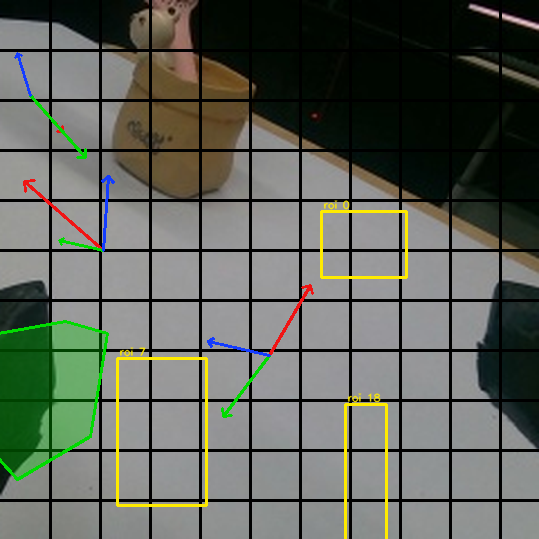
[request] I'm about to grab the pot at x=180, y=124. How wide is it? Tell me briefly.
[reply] The pot at x=180, y=124: about 7.7 centimeters.
